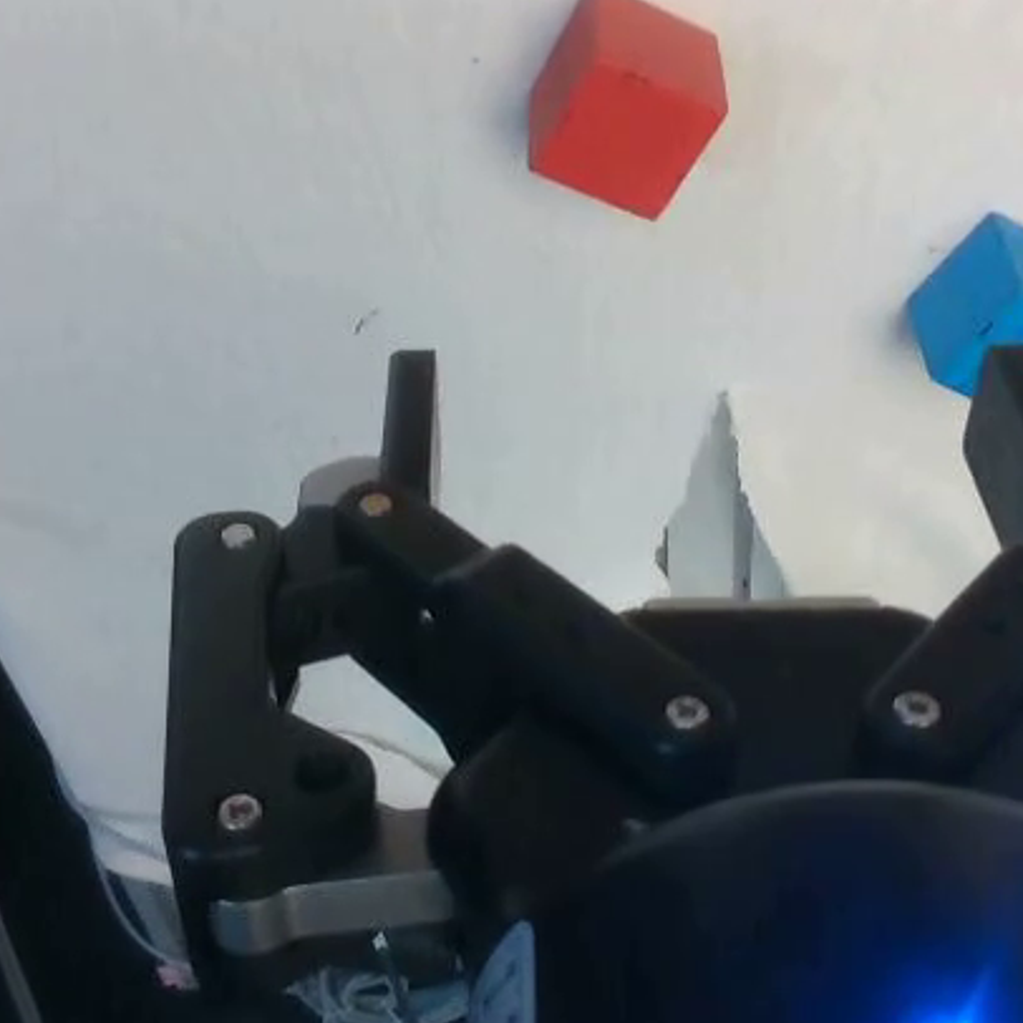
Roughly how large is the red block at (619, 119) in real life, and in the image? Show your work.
Real size ≈ 6.6 cm
Opposite edges: (585, 194), (669, 14)
Size in the image = √((669 − 585)² + (194 − 14)²) = 199 px
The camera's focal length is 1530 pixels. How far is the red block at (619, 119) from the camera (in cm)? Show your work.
Distance from the camera = focal length × real size ÷ size in the image = 1530 × 6.6 ÷ 199 = 50.7 cm
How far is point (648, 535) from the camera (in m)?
0.722
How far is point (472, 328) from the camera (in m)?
0.632
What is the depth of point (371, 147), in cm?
57.0
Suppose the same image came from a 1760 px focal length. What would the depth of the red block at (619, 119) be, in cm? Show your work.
Distance from the camera = focal length × real size ÷ size in the image = 1760 × 6.6 ÷ 199 = 58.4 cm
